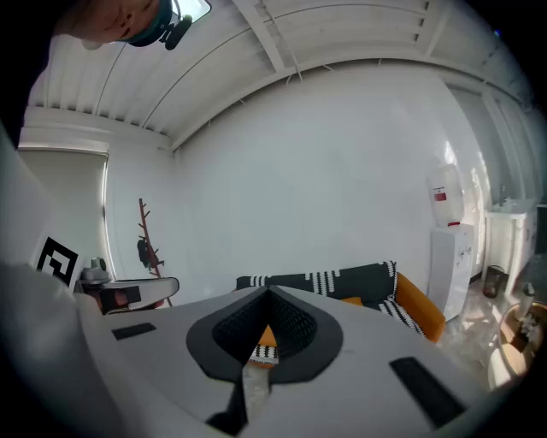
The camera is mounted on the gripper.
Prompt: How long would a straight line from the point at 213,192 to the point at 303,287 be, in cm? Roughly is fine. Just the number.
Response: 136

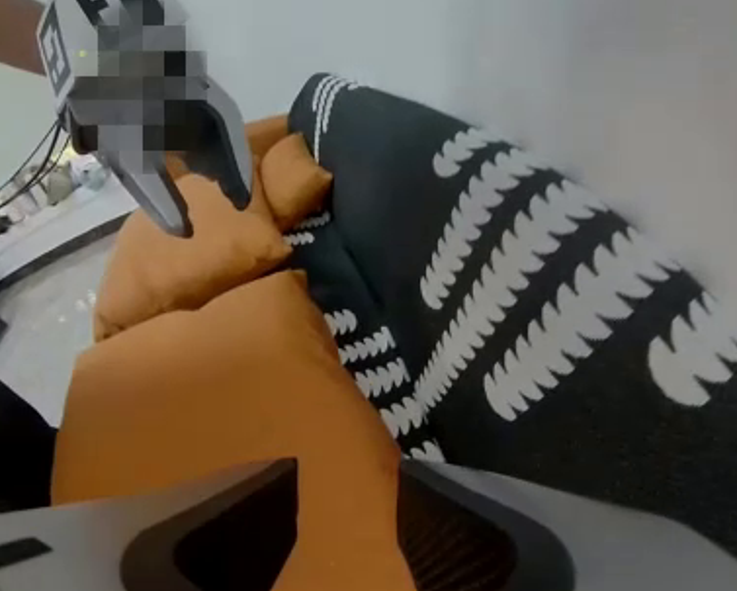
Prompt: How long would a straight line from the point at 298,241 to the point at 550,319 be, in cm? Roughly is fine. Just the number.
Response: 47

